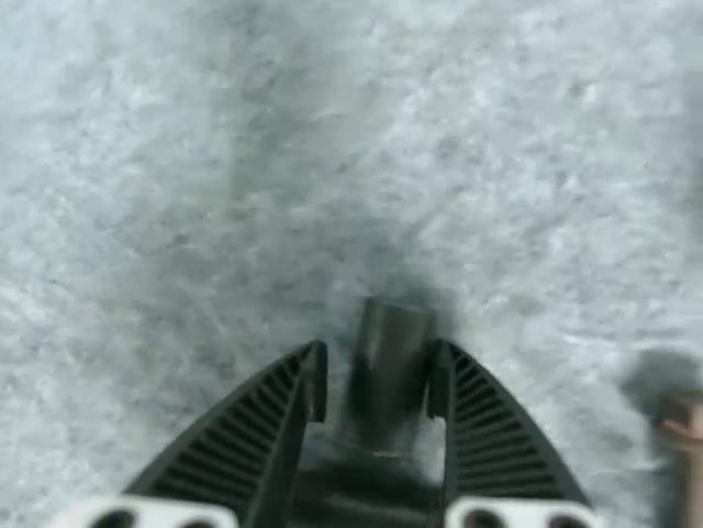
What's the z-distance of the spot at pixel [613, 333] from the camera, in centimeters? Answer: It's roughly 11.4 centimeters from the lens.
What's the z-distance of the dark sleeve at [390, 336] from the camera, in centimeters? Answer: It's roughly 11.2 centimeters from the lens.
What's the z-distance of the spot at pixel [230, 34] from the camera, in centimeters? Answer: It's roughly 14.2 centimeters from the lens.
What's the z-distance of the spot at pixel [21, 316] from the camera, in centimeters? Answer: It's roughly 15.0 centimeters from the lens.
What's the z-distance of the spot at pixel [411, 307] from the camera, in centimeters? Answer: It's roughly 11.5 centimeters from the lens.
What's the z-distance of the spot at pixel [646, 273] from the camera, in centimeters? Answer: It's roughly 11.4 centimeters from the lens.
